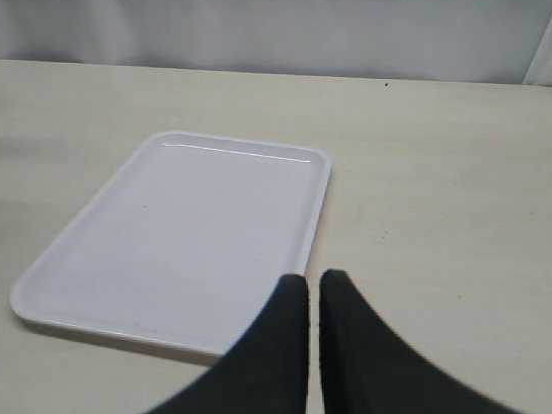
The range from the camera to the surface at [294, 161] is 20 inches.
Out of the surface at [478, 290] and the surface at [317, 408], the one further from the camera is the surface at [478, 290].
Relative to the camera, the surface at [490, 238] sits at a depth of 16 inches.
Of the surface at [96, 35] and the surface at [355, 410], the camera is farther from the surface at [96, 35].
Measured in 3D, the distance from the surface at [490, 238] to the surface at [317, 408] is 8 inches.
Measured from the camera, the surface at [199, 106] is 24 inches away.
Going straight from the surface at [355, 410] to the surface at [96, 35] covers 29 inches.
